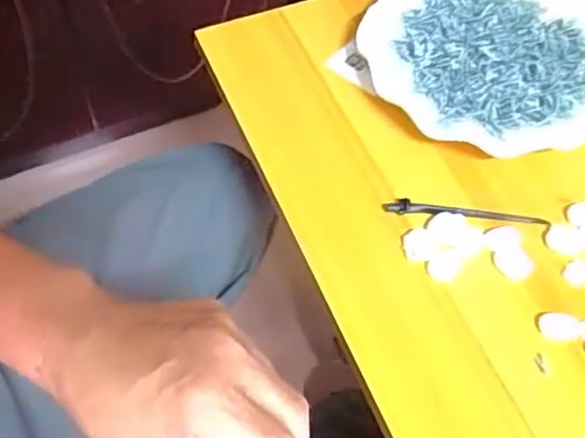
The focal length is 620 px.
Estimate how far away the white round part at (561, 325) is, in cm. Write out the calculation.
Opposite edges: (537, 327), (581, 327)
Physical size across the view ≈ 2.7 cm
Size in the image = 581 − 537 = 44 px
Depth = focal length × physical size ÷ size in the image = 620 × 2.7 ÷ 44 = 38.0 cm
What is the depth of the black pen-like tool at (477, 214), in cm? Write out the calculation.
Opposite edges: (383, 206), (546, 219)
Physical size across the view ≈ 11.0 cm
Size in the image = √((546 − 383)² + (219 − 206)²) = 164 px
Depth = focal length × physical size ÷ size in the image = 620 × 11.0 ÷ 164 = 41.6 cm
